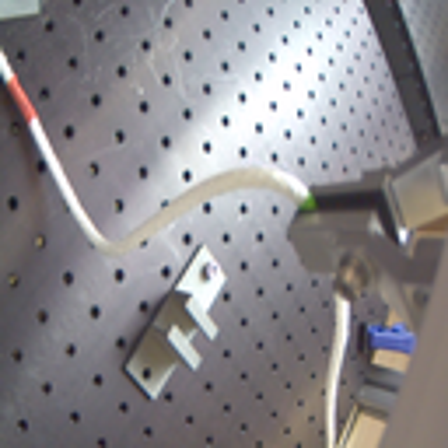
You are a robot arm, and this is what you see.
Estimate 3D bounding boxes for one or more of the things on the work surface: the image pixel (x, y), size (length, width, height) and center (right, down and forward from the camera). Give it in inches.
silver metal bracket: [166, 344], [3.5, 1.3, 1.2], [-1.1, 2.1, 9.8] in

